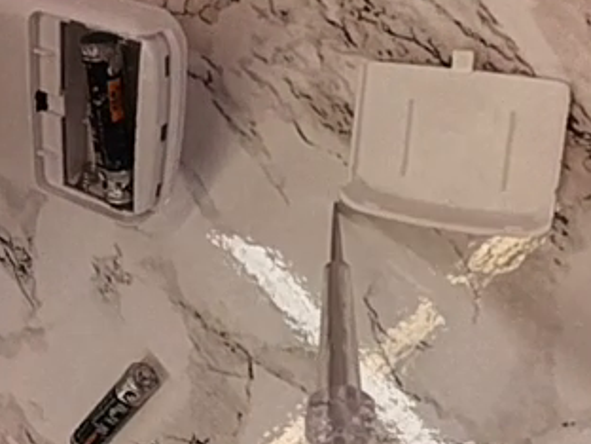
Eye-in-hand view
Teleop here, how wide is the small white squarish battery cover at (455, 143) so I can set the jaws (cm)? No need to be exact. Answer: About 5 cm across.
